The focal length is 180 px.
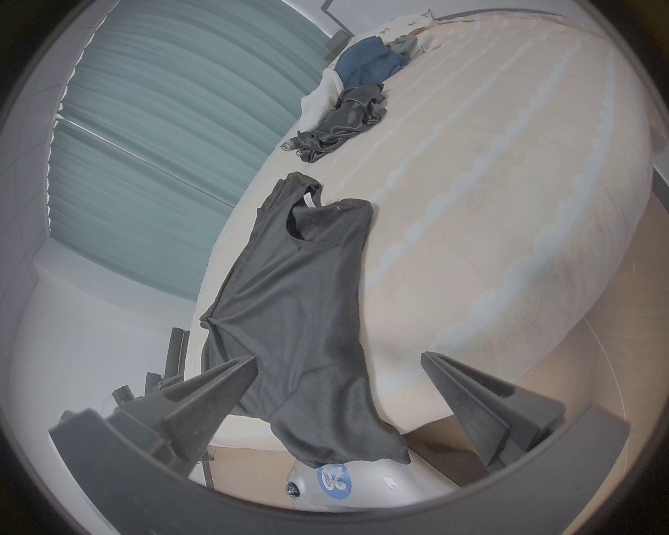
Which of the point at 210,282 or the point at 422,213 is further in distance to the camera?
the point at 210,282

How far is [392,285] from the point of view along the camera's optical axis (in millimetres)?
132

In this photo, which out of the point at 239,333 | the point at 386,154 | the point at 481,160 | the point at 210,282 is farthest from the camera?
the point at 210,282

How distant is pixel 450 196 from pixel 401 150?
10.2 cm

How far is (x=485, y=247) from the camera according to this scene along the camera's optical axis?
0.092 m

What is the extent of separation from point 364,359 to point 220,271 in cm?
73.4

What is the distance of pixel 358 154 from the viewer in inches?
9.57

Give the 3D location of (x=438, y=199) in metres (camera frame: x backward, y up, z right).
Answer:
(-0.128, 0.054, 0.084)

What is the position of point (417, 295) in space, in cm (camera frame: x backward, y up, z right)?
(-11.5, -1.9, 5.7)

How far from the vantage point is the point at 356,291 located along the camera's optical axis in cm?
15.5

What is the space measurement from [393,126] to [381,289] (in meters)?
0.233

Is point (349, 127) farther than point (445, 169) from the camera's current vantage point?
Yes

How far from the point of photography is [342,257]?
0.178 meters

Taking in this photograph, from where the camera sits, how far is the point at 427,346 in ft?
0.324

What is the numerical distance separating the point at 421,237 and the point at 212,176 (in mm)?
1818

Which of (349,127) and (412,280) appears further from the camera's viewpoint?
(349,127)

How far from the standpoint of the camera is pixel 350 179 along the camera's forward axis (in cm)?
23.1

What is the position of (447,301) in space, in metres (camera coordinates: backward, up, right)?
(-0.100, -0.021, 0.071)

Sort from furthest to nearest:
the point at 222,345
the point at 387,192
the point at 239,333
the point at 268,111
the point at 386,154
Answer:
1. the point at 268,111
2. the point at 222,345
3. the point at 239,333
4. the point at 386,154
5. the point at 387,192

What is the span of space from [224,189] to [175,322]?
186.7cm

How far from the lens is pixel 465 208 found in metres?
0.108

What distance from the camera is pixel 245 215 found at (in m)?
0.699

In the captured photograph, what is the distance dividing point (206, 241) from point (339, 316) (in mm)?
2104
